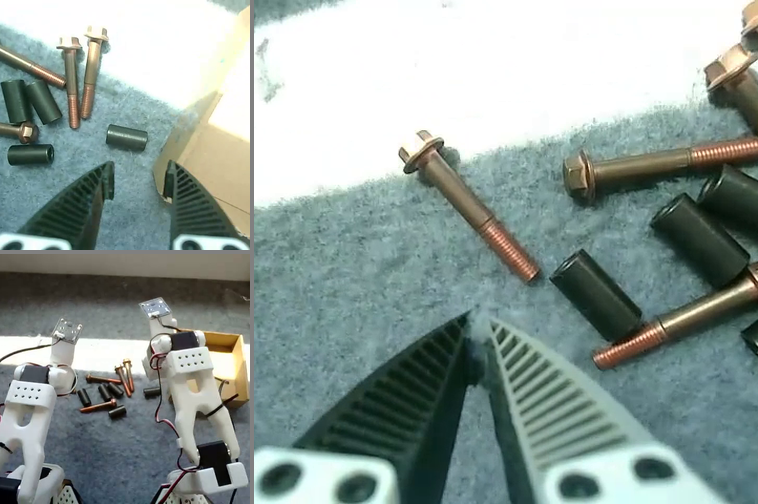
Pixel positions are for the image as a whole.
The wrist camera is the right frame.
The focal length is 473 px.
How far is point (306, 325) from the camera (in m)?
0.207
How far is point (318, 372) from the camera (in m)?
0.206
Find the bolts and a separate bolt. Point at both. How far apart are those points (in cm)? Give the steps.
Bolts: at (661, 166), depth ≈ 18.1 cm
Separate bolt: at (467, 217), depth ≈ 19.0 cm
Difference across the image ≈ 7.7 cm
Depth difference = 19.0 − 18.1 = 0.9 cm
Total distance = √(difference across the image² + depth difference²) = √(7.7² + 0.9²) = 7.8 cm
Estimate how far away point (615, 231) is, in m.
0.191
